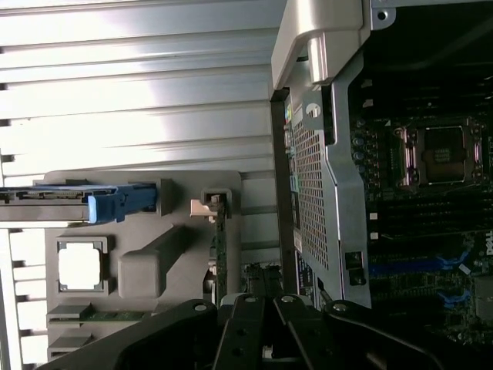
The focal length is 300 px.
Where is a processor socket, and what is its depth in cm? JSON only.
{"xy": [442, 153], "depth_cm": 32.0}
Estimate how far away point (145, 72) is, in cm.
33.7
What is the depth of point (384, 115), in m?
0.32
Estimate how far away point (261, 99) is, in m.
0.34
